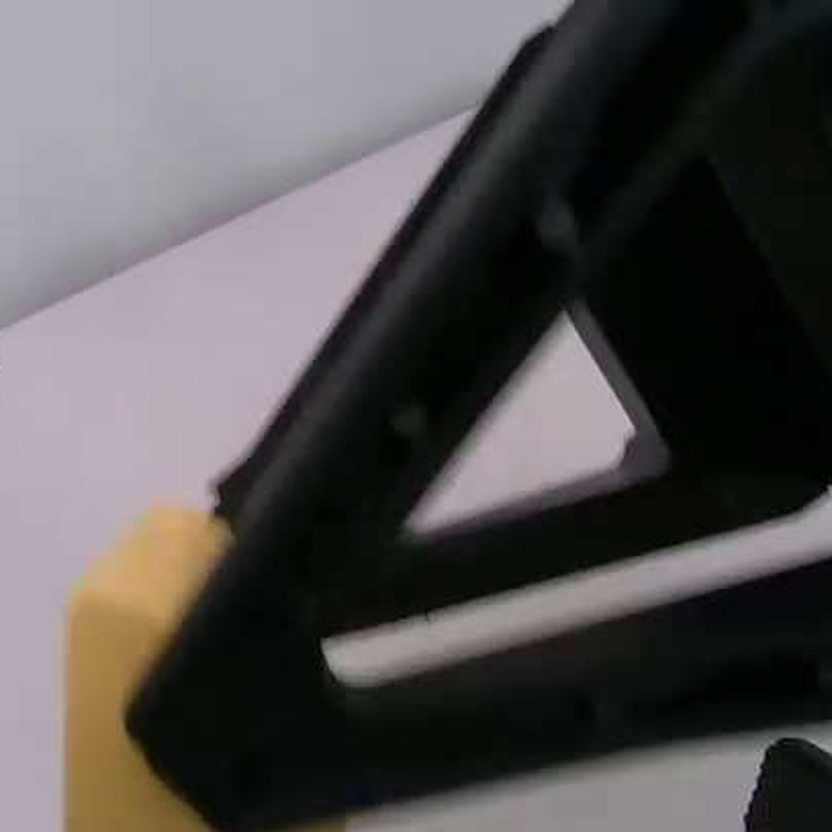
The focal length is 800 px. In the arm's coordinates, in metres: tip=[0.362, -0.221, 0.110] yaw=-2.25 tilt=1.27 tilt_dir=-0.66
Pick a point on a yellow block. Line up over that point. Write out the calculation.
Yellow block: at (152, 786)
Where the gripper would land: (367, 788)
Offset right in the image: about -0.016 m
Offset up in the image: about -0.014 m
Image right, in the arm's axes = (cos(yaw), sin(yaw)) = (cos(-2.25), sin(-2.25)) = (-0.628, -0.778)
Image up, in the arm's axes = (-sin(yaw), cos(yaw)) = (0.778, -0.628)
Move = offset right * image right + offset up * image up = -0.016 * (-0.628, -0.778) + (-0.014) * (0.778, -0.628) = (-0.001, 0.021) m
Target = tip + move = (0.362, -0.221) + (-0.001, 0.021) = (0.361, -0.200) m
Length of the move = sqrt((-0.001)^2 + 0.021^2) = 0.021 m
Already lined up (within 0.02 m)? 0.021 >= 0.02, so no
